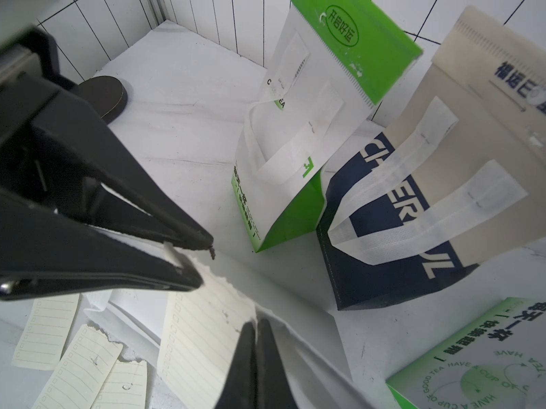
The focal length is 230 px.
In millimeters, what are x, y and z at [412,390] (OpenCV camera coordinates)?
(146, 183, 255)

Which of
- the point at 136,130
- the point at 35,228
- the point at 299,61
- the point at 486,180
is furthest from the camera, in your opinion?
the point at 136,130

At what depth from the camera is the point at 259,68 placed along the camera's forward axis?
0.502m

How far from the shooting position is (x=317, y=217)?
0.311m

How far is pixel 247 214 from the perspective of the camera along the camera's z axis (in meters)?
0.319

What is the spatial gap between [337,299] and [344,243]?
0.119 metres

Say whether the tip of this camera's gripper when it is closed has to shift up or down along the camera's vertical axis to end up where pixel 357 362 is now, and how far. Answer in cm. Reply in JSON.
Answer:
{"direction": "down", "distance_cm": 13.2}

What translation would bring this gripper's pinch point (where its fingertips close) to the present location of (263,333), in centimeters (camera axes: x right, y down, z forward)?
(0.4, -0.7, -1.2)

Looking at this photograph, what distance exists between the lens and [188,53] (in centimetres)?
52.1

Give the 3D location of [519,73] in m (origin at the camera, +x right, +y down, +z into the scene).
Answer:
(0.130, -0.065, 0.133)

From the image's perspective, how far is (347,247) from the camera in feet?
0.738

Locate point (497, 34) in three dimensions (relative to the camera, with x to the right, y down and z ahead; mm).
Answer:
(123, -88, 138)

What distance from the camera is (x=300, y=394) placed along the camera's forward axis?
0.086m

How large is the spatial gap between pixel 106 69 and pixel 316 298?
631 millimetres

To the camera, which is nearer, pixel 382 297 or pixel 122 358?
pixel 382 297

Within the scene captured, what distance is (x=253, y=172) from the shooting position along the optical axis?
260 mm

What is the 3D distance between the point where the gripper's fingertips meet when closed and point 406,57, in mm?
153

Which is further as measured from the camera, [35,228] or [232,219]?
[232,219]

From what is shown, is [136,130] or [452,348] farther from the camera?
[136,130]

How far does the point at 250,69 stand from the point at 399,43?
17.00 inches

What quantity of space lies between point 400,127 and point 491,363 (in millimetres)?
231

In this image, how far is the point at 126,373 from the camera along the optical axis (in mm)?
275

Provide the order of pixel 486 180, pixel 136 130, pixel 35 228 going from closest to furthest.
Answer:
1. pixel 35 228
2. pixel 486 180
3. pixel 136 130

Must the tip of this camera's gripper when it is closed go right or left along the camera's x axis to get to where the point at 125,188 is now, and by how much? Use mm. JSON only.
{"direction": "left", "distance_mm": 52}

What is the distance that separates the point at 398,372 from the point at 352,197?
0.218 meters

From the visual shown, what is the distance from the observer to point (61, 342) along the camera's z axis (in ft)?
0.932

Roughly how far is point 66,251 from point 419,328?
0.379 meters
